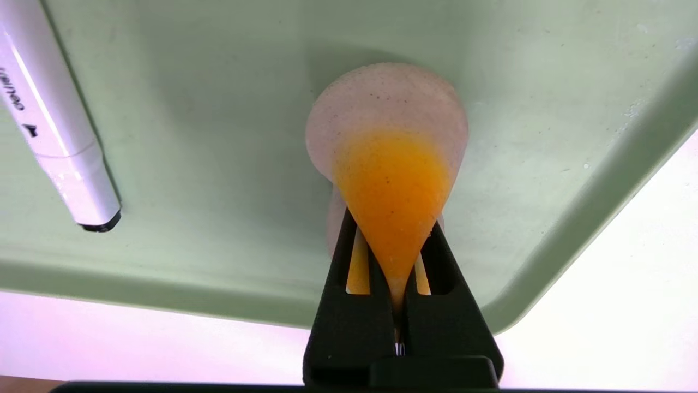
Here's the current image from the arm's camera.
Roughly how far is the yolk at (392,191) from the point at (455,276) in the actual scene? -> about 0.024 metres
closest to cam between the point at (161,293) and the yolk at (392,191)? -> the yolk at (392,191)
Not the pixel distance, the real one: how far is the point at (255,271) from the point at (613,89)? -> about 0.157 metres
